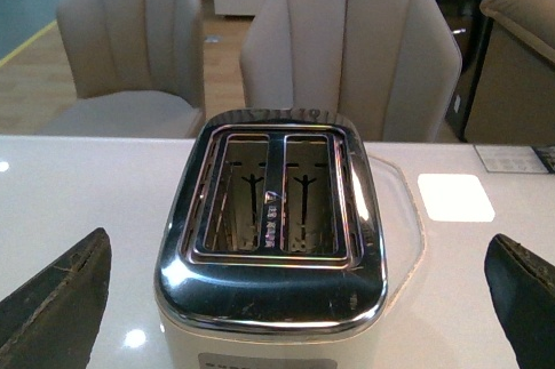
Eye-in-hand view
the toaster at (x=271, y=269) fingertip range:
7.7 inches
